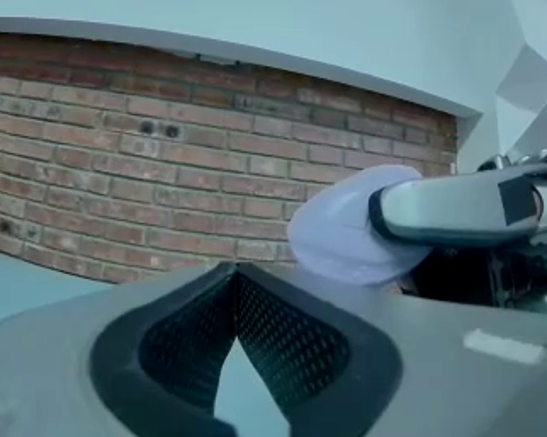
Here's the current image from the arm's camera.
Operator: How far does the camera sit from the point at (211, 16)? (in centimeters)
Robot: Its depth is about 46.8 cm.
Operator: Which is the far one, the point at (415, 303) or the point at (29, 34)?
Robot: The point at (29, 34) is further.
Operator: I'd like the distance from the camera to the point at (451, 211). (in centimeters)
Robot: Depth: 10.3 cm.
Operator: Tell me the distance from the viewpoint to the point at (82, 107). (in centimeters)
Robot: 52.7 cm from the camera.
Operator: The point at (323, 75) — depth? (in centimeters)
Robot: 64.2 cm.
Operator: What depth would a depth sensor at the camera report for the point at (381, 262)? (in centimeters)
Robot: Close to 12.2 cm.
